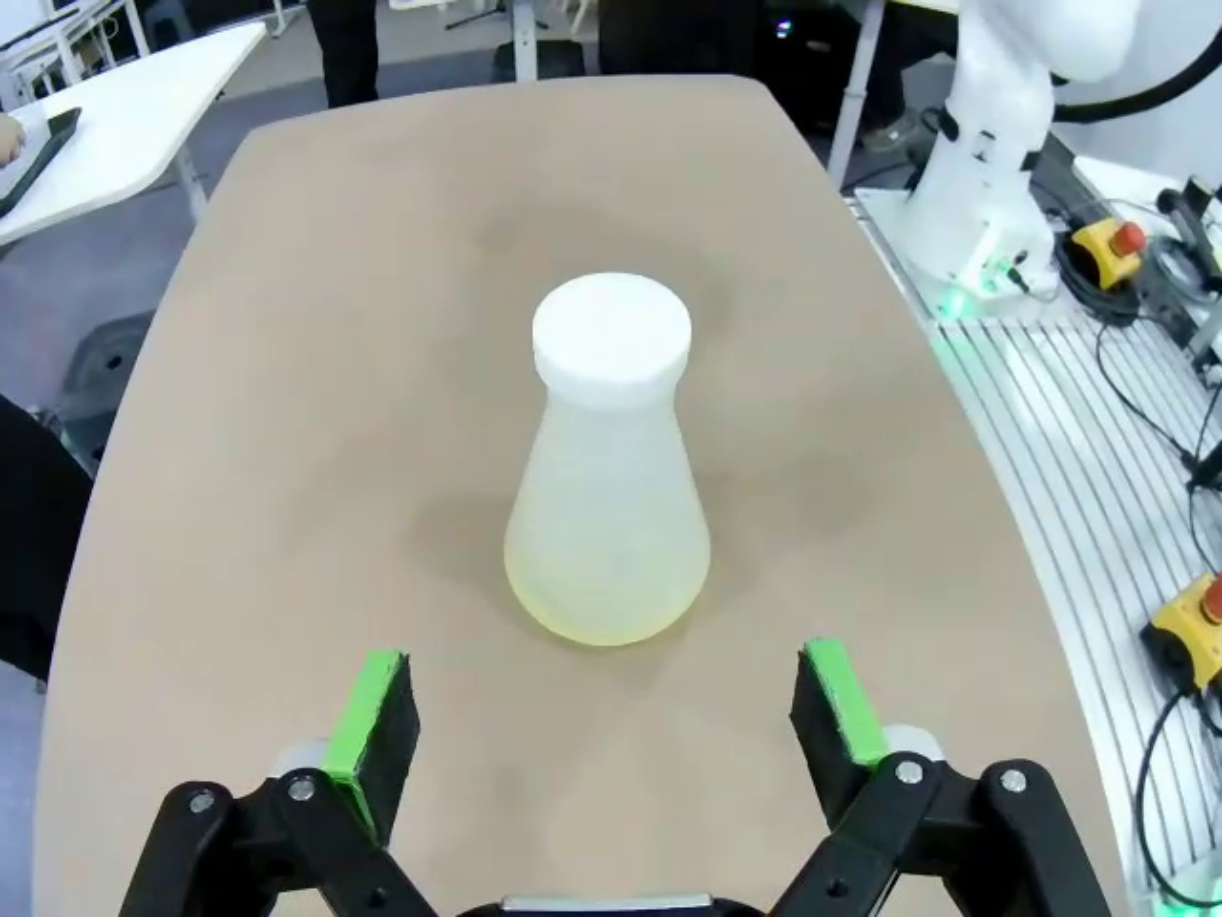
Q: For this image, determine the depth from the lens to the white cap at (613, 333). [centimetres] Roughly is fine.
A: ~22 centimeters
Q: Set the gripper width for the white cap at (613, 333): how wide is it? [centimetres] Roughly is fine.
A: ~5 centimeters
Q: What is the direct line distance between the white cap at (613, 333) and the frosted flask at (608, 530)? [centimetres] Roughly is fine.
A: ~8 centimeters
